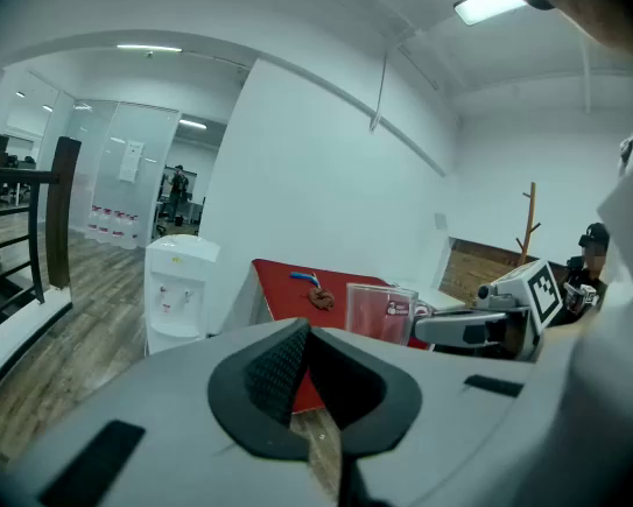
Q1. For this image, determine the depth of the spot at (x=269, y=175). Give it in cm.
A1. 105.8 cm.

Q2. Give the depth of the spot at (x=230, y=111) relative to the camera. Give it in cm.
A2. 221.1 cm.

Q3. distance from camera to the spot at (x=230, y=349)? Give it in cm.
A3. 7.1 cm.

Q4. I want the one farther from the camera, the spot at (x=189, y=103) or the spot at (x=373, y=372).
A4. The spot at (x=189, y=103).

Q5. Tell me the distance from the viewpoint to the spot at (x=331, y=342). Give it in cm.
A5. 9.0 cm.

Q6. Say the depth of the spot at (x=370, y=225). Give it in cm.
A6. 149.7 cm.

